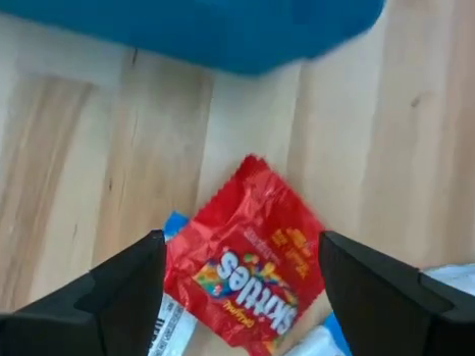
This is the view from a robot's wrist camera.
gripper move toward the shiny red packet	5 mm right, 24 mm down, 29 mm forward
